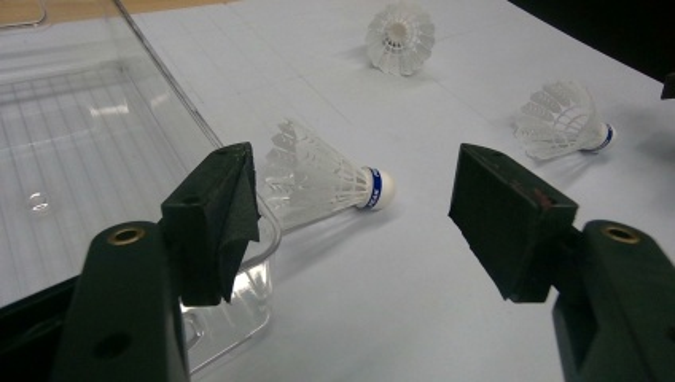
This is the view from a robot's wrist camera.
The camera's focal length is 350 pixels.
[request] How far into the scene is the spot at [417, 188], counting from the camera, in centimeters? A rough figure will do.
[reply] 24 cm
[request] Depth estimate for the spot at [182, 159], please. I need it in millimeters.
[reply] 226 mm
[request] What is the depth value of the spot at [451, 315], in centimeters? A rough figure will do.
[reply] 19 cm
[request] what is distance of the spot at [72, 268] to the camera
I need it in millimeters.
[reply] 170 mm
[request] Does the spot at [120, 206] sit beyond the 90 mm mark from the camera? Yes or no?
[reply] yes
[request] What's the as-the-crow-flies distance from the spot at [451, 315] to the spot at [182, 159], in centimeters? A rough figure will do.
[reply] 19 cm
